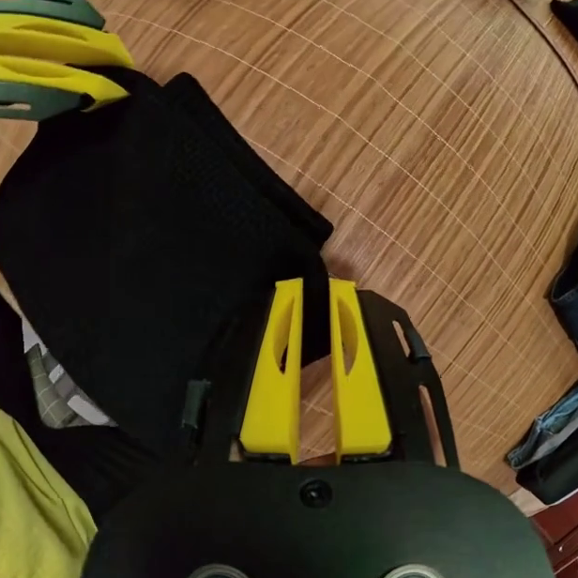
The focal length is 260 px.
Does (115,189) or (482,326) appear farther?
(482,326)

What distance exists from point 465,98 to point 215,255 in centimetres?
32.9

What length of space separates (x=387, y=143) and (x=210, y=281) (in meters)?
0.225

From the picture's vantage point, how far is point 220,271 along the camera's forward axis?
0.770 ft

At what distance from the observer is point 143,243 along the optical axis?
0.750 ft

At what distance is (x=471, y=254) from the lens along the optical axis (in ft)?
0.873

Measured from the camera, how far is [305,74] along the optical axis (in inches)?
8.38

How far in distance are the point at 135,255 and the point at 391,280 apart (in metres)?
0.268

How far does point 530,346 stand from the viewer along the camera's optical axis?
0.304 m

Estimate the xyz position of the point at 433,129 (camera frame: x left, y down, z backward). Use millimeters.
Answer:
(-152, -177, -226)

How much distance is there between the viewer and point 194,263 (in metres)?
0.234

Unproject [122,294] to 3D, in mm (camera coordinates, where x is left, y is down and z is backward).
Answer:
(171, 4, -242)

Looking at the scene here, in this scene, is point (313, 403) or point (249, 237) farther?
point (313, 403)

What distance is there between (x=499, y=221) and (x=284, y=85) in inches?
11.63

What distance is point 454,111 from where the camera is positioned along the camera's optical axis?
0.217 m

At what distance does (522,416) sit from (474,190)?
0.466m

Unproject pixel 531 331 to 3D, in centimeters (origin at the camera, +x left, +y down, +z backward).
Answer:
(-38.1, 6.7, -29.6)

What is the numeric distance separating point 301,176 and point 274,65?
12.4 cm

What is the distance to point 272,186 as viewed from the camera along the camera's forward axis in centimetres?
21.9

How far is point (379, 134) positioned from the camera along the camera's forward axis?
0.232 m
